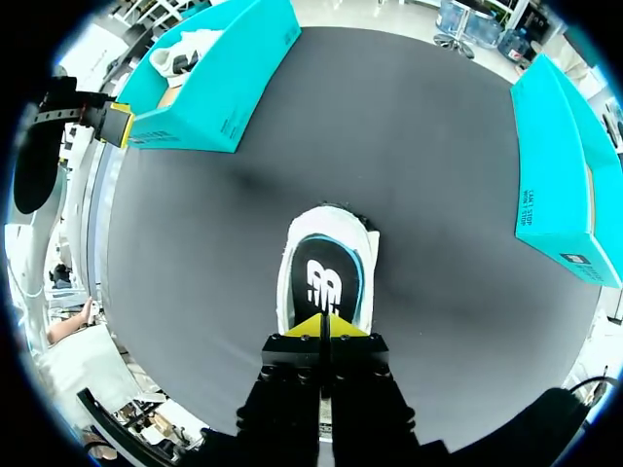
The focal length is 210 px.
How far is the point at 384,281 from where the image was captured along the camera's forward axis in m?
0.234

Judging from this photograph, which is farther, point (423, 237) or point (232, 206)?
point (232, 206)

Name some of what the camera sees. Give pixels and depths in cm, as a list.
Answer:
- shoe [326, 271]: 15.6 cm

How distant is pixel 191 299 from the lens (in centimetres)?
28.0

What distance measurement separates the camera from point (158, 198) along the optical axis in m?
0.293

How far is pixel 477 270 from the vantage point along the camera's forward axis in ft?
0.700

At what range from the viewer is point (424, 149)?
22.2 cm

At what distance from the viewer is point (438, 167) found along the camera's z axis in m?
0.220

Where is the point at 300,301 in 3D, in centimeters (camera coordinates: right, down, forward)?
(-2.3, 5.3, 17.1)

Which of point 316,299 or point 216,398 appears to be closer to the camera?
point 316,299

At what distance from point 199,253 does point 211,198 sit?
8.7 centimetres

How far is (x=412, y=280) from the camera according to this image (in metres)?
0.228

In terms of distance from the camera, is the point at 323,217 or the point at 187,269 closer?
the point at 323,217

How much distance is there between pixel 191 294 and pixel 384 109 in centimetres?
41.0

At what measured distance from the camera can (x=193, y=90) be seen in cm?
13.8

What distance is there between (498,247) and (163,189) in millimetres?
565

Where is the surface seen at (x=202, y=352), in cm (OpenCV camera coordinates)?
(-22.6, 20.7, 28.1)

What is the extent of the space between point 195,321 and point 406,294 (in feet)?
1.108
